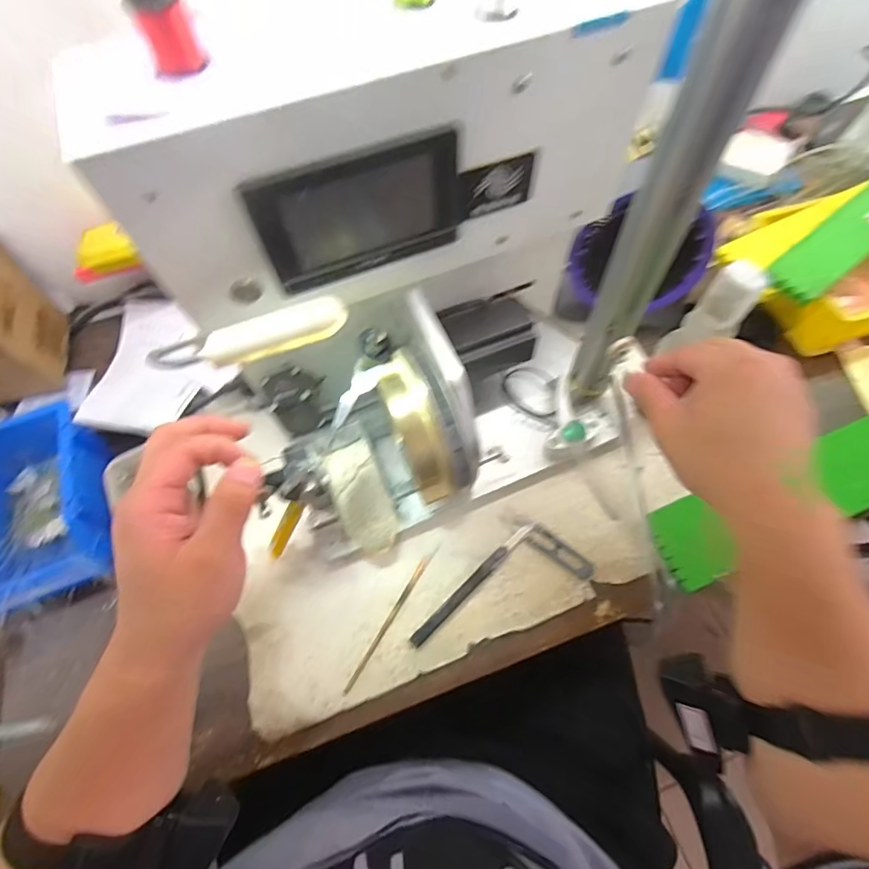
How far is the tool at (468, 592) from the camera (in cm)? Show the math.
Edges: (529, 525), (411, 646)
Physical size across the view: about 16.6 cm
Size in the image = sqrt((529 - 411)^2 + (646 - 525)^2) = 169 px
Focal length: about 460 px
Depth = focal length * physical size / size in the image = 460 * 16.6 / 169 = 45.2 cm
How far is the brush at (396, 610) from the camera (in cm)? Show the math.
Edges: (435, 546), (343, 694)
Physical size across the view: about 16.8 cm
Size in the image = sqrt((435 - 343)^2 + (694 - 546)^2) = 174 px
Depth = focal length * physical size / size in the image = 460 * 16.8 / 174 = 44.4 cm
